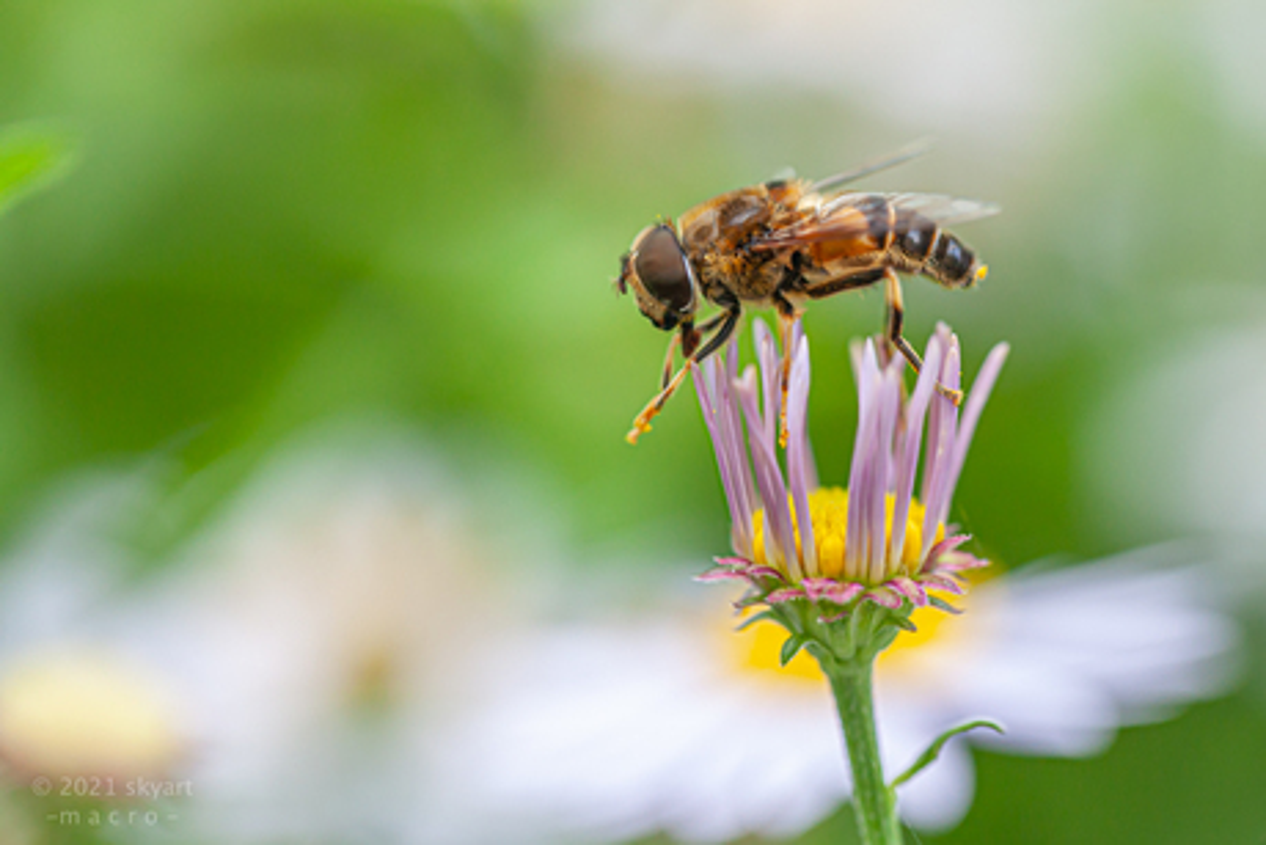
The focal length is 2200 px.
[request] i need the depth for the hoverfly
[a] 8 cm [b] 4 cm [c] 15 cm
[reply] [a] 8 cm
